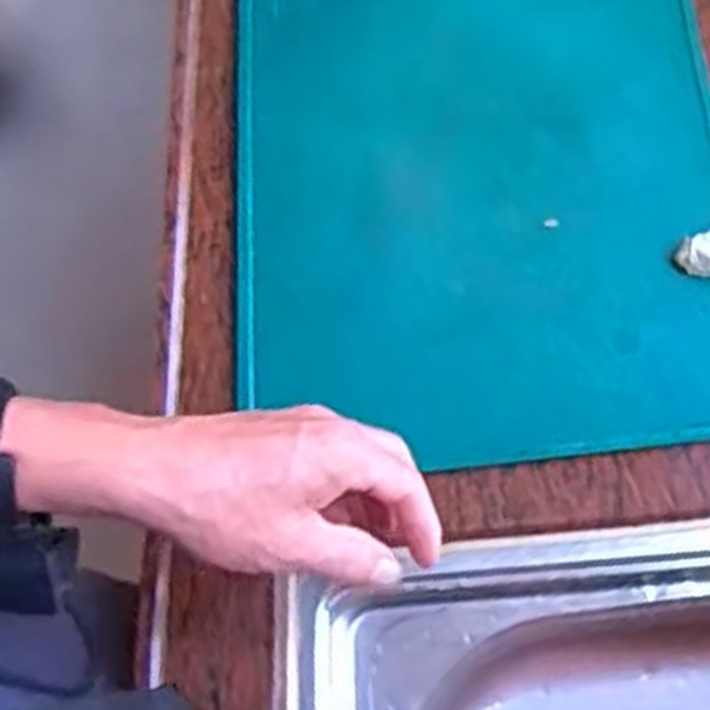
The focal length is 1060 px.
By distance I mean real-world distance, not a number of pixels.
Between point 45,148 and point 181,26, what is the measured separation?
1.53 metres

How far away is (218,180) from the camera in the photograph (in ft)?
2.25

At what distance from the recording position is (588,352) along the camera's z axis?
598 millimetres

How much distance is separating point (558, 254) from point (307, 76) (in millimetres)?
210

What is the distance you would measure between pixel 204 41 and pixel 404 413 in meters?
0.30

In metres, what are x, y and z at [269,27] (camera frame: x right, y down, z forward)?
(-0.058, -0.223, 0.711)

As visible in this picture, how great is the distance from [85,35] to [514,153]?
157.2 cm

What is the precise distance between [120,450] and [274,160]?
0.28 metres

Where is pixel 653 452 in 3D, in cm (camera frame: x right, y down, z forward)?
(16.5, 5.3, 58.5)

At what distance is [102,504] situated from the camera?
18.12 inches

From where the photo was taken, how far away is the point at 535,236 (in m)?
0.62

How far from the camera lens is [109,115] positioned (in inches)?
83.23

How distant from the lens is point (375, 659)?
1.999ft

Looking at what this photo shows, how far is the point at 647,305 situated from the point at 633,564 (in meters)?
0.14

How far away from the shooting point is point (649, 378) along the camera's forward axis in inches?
23.15

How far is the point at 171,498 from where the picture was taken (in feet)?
1.51

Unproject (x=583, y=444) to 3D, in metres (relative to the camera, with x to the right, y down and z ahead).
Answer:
(0.127, 0.048, 0.590)

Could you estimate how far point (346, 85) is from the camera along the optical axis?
687mm
